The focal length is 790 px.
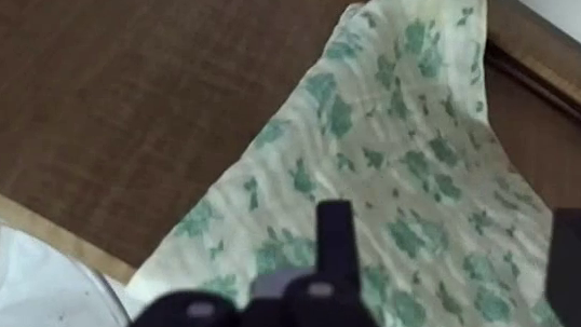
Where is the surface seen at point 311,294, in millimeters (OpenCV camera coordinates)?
(3, 21, 124)

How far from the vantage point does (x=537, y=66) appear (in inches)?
16.21

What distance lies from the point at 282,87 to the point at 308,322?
0.688ft

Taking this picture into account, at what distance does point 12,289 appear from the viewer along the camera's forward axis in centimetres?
51.9

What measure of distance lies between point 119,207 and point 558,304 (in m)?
0.14

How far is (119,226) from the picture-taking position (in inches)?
9.42

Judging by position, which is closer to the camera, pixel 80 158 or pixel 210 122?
pixel 80 158

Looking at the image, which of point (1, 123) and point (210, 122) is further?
point (210, 122)

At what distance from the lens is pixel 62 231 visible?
22.9cm

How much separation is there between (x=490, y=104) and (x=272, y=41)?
12.1 centimetres

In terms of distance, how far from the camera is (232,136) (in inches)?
11.32

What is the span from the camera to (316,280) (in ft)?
0.42

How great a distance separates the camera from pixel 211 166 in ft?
0.90

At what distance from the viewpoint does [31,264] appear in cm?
51.2

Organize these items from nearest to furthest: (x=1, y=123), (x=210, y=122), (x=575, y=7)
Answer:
1. (x=1, y=123)
2. (x=210, y=122)
3. (x=575, y=7)

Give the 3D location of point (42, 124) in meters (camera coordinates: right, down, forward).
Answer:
(-0.077, -0.012, 0.249)

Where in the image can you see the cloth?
(417,174)

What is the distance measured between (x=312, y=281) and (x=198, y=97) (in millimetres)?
174
